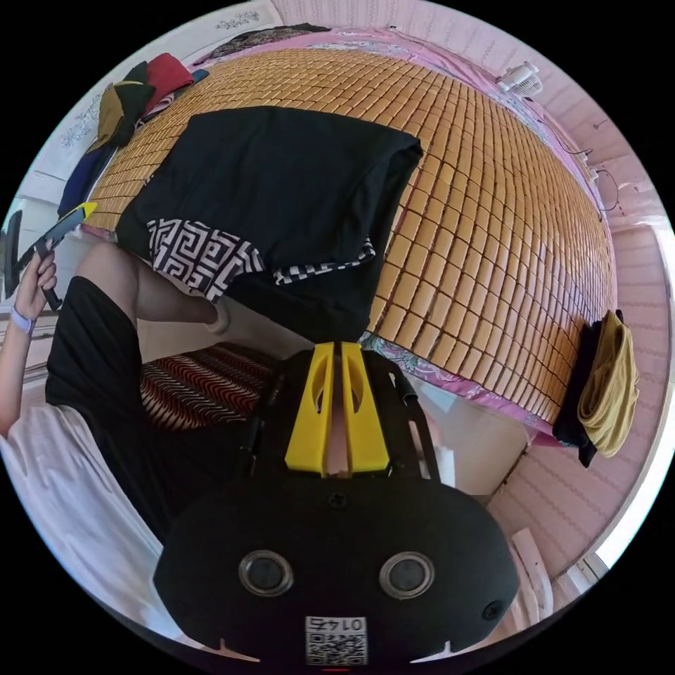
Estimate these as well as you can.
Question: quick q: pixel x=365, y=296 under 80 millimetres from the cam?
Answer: no

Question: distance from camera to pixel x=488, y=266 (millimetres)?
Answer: 206

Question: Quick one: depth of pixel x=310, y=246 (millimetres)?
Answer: 197

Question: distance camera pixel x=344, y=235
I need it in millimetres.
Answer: 196

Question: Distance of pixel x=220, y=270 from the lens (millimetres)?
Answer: 191

